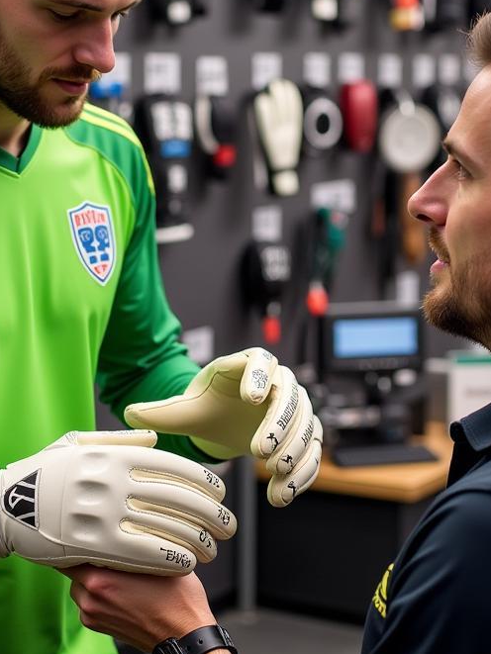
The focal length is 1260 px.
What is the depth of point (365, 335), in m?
4.430
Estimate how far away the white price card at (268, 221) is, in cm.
456.6
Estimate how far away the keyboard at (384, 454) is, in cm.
431.6
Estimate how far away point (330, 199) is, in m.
4.926
